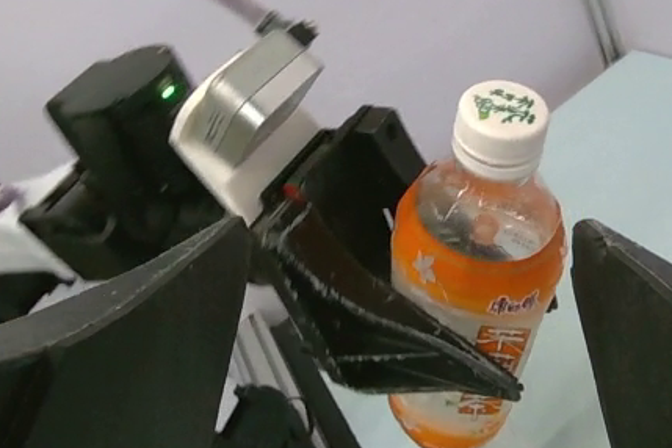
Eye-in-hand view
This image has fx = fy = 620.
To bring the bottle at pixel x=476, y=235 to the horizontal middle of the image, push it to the left.
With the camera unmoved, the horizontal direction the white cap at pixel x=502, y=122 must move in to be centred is left.
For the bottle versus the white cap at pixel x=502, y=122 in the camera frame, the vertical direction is down.
